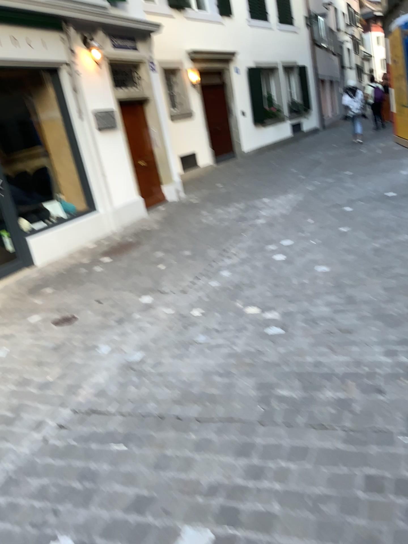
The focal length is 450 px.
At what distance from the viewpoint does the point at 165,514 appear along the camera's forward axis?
1635 mm

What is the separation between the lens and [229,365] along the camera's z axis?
2.57 m

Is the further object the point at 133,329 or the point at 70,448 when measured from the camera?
the point at 133,329

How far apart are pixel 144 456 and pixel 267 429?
550 millimetres

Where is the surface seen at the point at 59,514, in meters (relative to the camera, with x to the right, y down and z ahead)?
(-0.56, 0.97, 1.77)

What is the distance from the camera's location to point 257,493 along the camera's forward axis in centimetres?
163

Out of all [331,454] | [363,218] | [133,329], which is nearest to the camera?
[331,454]

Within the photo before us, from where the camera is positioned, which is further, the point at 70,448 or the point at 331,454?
the point at 70,448

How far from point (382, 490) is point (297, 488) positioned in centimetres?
28

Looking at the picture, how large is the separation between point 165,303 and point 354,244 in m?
1.79

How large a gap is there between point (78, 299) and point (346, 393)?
116 inches

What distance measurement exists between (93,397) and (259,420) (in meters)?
1.04

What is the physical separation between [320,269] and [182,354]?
149cm

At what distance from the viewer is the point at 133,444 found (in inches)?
82.2

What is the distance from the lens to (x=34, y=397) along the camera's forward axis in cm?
274

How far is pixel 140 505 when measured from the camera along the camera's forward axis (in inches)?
67.1

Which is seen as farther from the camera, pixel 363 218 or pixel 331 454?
pixel 363 218

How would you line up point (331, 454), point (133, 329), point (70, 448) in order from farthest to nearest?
1. point (133, 329)
2. point (70, 448)
3. point (331, 454)

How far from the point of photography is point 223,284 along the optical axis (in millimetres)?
3936

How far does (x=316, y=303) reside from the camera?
3094 mm

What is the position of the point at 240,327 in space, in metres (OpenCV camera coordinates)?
(0.25, 0.41, 3.03)

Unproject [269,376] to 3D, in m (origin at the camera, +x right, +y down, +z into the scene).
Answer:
(0.35, 0.57, 2.36)

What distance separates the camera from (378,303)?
2.86m
